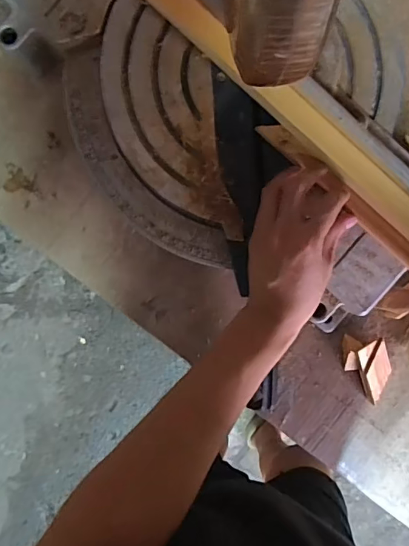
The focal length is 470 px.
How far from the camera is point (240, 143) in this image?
44.8 cm

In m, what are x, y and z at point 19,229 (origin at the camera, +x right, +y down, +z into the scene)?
(-0.203, -0.049, 0.537)

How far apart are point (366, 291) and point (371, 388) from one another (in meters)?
0.13

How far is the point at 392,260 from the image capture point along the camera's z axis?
449 mm

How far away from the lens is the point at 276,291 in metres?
0.40

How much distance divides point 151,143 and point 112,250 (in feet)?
0.46

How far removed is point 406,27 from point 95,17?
1.099ft

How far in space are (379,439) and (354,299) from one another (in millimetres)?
201

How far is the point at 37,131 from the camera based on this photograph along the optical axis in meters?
0.54

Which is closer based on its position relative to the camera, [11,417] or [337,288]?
[337,288]

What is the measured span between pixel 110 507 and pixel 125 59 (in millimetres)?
383

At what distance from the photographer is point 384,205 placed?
417 millimetres

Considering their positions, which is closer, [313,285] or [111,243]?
[313,285]

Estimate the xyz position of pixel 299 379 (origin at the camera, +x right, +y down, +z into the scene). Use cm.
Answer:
(11.1, 12.3, 54.3)

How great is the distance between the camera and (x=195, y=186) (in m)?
0.45

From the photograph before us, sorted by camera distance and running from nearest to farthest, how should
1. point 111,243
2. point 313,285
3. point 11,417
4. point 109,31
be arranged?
point 313,285 < point 109,31 < point 111,243 < point 11,417

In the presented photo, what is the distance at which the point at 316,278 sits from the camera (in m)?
0.40

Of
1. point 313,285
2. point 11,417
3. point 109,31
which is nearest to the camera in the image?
point 313,285

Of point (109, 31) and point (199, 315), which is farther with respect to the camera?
point (199, 315)

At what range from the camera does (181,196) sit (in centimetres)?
45.5

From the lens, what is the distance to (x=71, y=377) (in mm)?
1320

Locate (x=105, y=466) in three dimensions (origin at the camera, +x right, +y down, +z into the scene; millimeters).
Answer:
(-68, 136, 340)

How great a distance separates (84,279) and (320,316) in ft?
0.87
